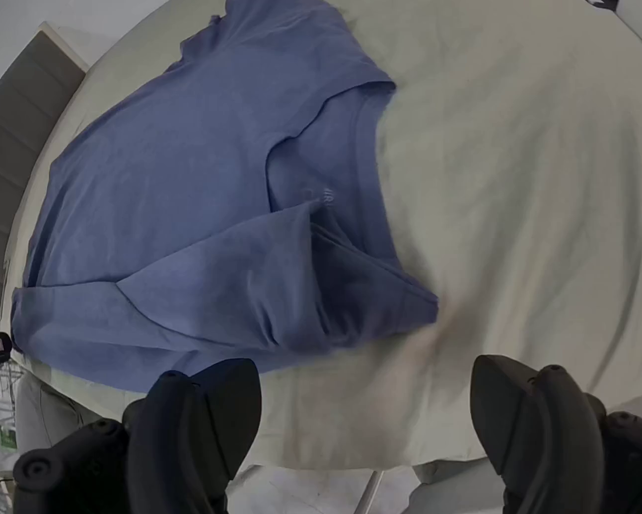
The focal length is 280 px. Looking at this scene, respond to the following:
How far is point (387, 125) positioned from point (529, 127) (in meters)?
0.10

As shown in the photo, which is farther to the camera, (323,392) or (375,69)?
(375,69)

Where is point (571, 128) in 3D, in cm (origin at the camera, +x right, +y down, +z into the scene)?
(16.7, -8.7, 12.5)

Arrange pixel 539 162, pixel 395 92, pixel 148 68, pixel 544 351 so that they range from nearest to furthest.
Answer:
pixel 544 351 → pixel 539 162 → pixel 395 92 → pixel 148 68

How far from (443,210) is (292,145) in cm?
10.8

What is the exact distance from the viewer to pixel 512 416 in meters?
0.08

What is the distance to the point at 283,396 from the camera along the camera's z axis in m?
0.15

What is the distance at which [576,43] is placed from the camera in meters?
0.14

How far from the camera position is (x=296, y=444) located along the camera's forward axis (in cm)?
13.9

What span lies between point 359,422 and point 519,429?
8.0 cm

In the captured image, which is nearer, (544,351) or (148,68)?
(544,351)

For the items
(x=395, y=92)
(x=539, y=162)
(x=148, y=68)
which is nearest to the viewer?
(x=539, y=162)

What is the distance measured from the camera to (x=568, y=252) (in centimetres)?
11.3

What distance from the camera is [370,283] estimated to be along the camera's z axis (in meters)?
0.17

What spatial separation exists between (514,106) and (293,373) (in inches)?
8.76

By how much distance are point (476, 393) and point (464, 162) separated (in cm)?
12.9

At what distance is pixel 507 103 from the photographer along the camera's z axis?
145mm

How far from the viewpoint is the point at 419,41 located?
18.5cm

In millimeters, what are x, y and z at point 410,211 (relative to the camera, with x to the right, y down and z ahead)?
(50, -25, 150)

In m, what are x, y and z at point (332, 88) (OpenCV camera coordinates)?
(0.005, -0.123, 0.184)

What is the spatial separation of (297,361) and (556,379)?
0.412 ft

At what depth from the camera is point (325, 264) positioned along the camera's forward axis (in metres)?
0.18

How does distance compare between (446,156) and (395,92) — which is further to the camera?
(395,92)
